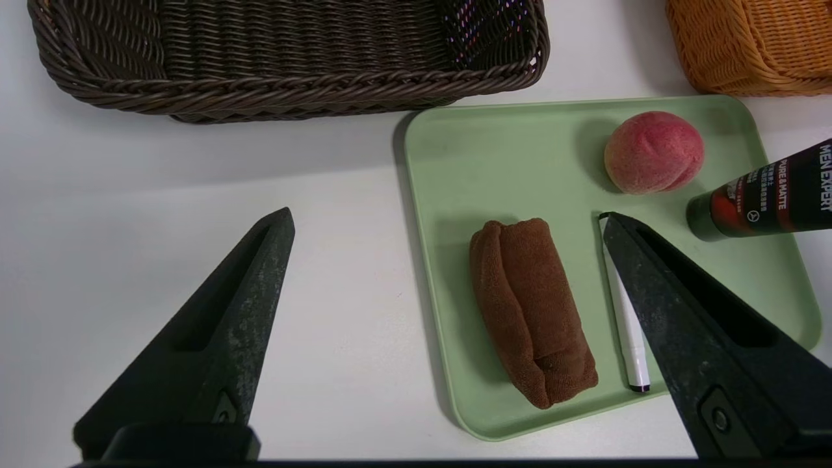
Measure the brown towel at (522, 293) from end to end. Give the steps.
True size ≈ 12.9 cm
Edges: (497, 222), (561, 401)
Size in pixels = √((561 − 497)² + (401 − 222)²) = 190 px
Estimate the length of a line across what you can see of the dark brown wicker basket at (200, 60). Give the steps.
True size ≈ 28.9 cm
Edges: (41, 61), (546, 61)
Size in pixels = 546 − 41 = 505 px
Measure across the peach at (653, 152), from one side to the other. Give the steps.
True size ≈ 6.7 cm
Edges: (648, 112), (658, 191)
Size in pixels = √((658 − 648)² + (191 − 112)²) = 80 px
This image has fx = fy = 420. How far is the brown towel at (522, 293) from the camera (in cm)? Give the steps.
Depth = focal length × true size / size in pixels = 420 × 12.9 / 190 = 28.5 cm
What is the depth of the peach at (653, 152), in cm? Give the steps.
Depth = focal length × true size / size in pixels = 420 × 6.7 / 80 = 35.2 cm
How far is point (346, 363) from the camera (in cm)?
30.6
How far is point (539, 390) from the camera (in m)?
0.278
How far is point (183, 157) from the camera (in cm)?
31.3
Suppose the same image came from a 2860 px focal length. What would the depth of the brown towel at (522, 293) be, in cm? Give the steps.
Depth = focal length × true size / size in pixels = 2860 × 12.9 / 190 = 194.2 cm
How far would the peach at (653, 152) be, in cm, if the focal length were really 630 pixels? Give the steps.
Depth = focal length × true size / size in pixels = 630 × 6.7 / 80 = 52.8 cm
